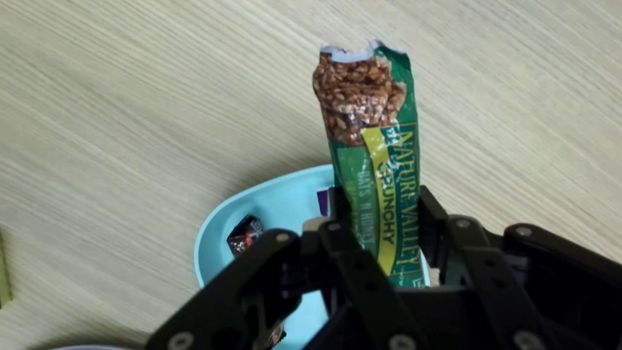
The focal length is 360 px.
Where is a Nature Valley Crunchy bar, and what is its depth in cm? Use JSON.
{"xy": [363, 85], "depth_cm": 14.3}
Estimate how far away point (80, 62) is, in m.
0.281
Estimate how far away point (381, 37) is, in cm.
28.7
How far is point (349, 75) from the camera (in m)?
0.143
